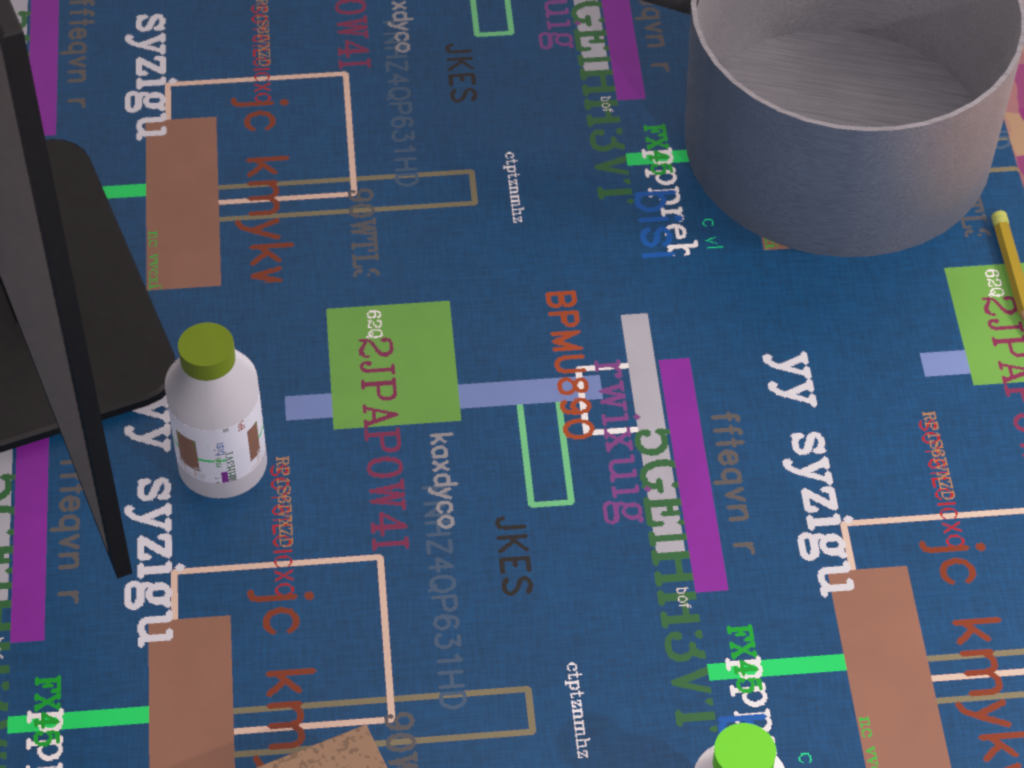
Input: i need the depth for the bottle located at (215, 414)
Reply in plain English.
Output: From the lens, the bottle located at (215, 414) is about 140 cm away.
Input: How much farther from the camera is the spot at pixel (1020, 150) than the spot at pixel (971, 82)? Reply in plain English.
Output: The spot at pixel (1020, 150) is farther from the camera than the spot at pixel (971, 82) by 119 cm.
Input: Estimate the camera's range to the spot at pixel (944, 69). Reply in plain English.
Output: The distance between the lens and the spot at pixel (944, 69) is 166 cm.
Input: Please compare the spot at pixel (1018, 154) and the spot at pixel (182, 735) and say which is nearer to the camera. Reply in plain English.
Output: Between the spot at pixel (1018, 154) and the spot at pixel (182, 735), the lens is nearest to the spot at pixel (182, 735).
